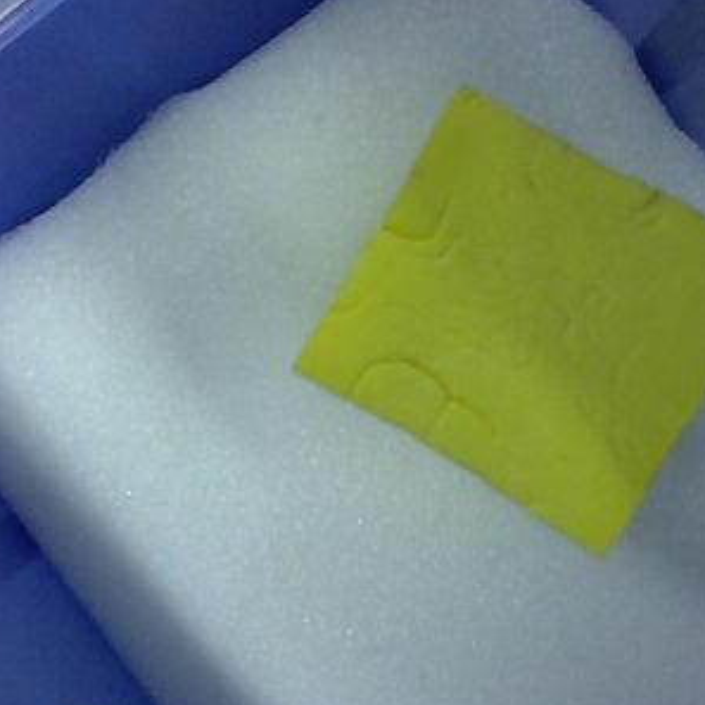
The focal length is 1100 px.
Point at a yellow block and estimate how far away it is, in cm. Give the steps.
Pixel: (542, 347)
Opposite edges: (384, 218), (698, 410)
Size in pixels = √((698 - 384)² + (410 - 218)²) = 368 px
Real size ≈ 6.1 cm
Depth = focal length · real size / size in pixels = 1100 · 6.1 / 368 = 18.2 cm
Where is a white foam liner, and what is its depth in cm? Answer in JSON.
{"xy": [361, 691], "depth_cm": 25.0}
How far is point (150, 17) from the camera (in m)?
0.225
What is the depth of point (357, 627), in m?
0.250
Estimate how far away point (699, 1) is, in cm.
18.9
